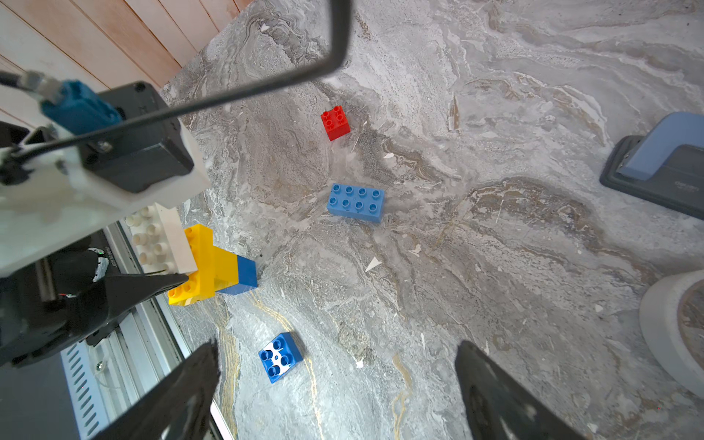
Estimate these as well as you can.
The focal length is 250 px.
I'm checking: the long blue brick near (356,202) further than 39 centimeters from the camera? Reply YES or NO.
NO
Now find how far pixel (479,299) is from the long blue brick near (356,202). I need it in cm. Reply in plain English.
15.7 centimeters
Am I right that pixel (290,250) is closer to the camera than pixel (173,136), or not? Reply YES or NO.
NO
Quick sanity check: pixel (479,299) more than 13 centimeters out from the camera? Reply YES or NO.
YES
